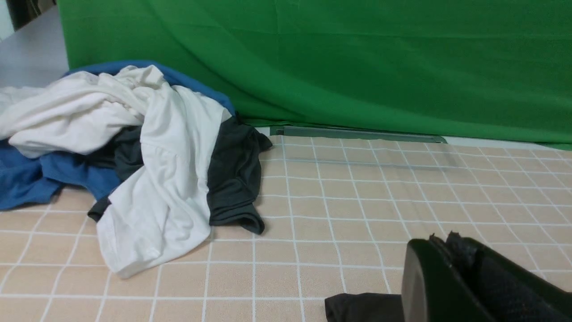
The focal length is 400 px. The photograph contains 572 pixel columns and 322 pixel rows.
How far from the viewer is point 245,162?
0.567m

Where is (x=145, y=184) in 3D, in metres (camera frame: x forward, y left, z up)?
(0.483, 0.169, -0.022)

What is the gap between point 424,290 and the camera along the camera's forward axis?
9.3 cm

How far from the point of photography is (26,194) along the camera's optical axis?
485 mm

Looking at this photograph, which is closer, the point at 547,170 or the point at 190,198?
the point at 190,198

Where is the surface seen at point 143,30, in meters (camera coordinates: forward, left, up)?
(0.576, 0.204, 0.193)

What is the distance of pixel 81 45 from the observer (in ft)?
1.944

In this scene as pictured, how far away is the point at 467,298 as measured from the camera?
8.5 cm

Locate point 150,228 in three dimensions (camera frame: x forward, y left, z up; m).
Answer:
(0.456, 0.154, -0.071)

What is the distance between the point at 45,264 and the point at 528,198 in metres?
0.631

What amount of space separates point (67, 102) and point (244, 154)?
23.1 centimetres

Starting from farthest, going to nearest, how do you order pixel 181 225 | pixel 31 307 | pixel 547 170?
pixel 547 170, pixel 181 225, pixel 31 307

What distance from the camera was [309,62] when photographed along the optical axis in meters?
0.611

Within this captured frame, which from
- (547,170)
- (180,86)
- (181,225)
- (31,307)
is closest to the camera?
(31,307)

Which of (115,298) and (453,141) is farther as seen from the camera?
(453,141)

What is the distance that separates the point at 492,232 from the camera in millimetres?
526

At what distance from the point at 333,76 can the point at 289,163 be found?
5.96 inches

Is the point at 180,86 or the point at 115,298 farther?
the point at 180,86

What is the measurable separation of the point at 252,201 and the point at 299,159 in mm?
136

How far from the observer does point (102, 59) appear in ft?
1.992

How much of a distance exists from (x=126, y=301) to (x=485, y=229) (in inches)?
17.33

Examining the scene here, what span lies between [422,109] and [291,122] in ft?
0.712

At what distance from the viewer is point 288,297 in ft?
1.383
